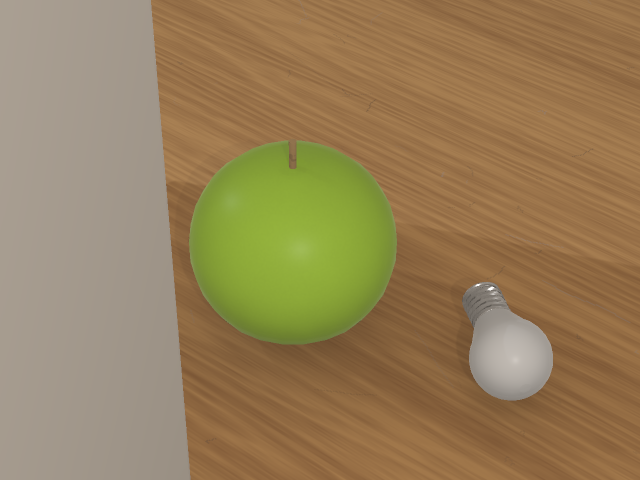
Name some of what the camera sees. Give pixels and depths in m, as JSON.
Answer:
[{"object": "bulb", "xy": [505, 346], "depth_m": 0.425}]

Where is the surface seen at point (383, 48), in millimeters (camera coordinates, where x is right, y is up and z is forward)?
(28, 85, 601)

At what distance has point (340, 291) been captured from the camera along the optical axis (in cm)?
42.4

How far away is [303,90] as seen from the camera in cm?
57.5

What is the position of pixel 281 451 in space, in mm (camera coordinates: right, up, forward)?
(-12, -66, 424)

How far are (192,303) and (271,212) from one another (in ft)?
0.23

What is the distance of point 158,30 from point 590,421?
283 millimetres

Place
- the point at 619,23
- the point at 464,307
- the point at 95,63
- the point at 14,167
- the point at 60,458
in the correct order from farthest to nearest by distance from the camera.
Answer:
the point at 619,23, the point at 464,307, the point at 60,458, the point at 95,63, the point at 14,167

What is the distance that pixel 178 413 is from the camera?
35.1cm

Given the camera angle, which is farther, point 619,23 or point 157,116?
point 619,23

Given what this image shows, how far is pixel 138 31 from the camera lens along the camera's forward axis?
0.892 feet

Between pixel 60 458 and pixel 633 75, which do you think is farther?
pixel 633 75

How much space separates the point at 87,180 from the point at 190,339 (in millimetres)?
206

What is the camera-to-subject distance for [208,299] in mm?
443

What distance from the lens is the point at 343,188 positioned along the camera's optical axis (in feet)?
1.40

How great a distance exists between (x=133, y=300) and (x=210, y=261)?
0.425 ft

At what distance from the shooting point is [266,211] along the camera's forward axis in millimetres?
420

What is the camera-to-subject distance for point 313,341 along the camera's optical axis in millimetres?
442
